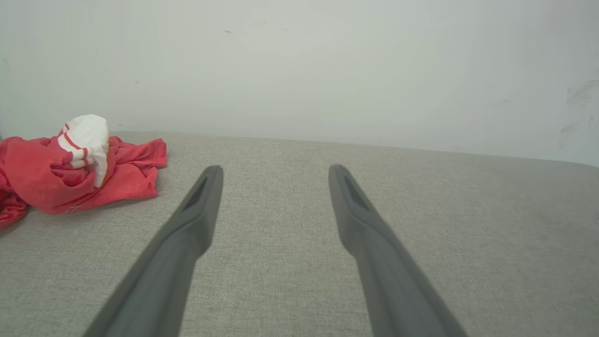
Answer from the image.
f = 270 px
The estimated distance from the surface at (202,96) to the surface at (283,250) is 18.2in.
The estimated distance from the surface at (516,280) to the surface at (450,33) is 19.9in.
The estimated distance from the surface at (228,213) to the surface at (397,305) is 9.9in.
